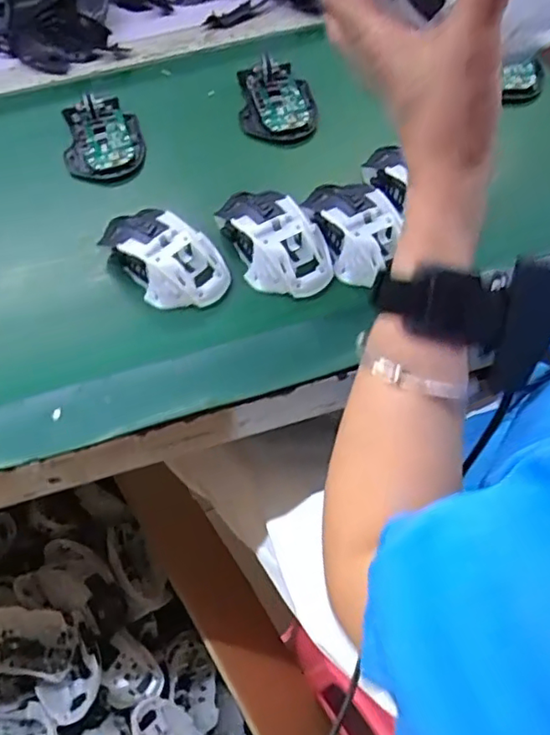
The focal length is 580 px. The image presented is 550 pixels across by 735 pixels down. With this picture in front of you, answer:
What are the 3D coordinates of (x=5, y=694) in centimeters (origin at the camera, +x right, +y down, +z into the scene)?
(-30.0, 36.4, 62.3)

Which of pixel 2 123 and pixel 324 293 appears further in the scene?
pixel 2 123

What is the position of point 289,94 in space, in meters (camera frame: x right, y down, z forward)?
(0.013, -0.264, 0.570)

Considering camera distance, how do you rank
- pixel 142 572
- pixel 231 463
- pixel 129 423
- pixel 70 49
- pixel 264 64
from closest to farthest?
pixel 129 423, pixel 231 463, pixel 264 64, pixel 70 49, pixel 142 572

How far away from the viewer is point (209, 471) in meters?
0.56

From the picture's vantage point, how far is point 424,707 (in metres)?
0.18

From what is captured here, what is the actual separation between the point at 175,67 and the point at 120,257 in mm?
292

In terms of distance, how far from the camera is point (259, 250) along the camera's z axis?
431mm

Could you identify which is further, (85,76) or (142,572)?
(142,572)

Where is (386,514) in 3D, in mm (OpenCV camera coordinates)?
(53, 70, 276)

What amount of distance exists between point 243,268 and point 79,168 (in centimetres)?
19.1

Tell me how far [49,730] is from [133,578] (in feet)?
0.65

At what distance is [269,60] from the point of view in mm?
578

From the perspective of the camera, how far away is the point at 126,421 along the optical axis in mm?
378

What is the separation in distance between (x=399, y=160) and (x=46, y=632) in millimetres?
572

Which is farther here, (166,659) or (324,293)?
(166,659)

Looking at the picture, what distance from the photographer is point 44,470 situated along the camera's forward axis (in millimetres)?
384

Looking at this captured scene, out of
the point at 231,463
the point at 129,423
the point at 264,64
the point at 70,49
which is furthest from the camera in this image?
the point at 70,49

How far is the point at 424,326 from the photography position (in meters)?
0.28

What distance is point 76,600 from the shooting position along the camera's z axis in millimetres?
630

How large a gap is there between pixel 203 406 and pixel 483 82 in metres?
0.24

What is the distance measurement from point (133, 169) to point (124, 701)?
22.04 inches

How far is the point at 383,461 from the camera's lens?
0.28 metres
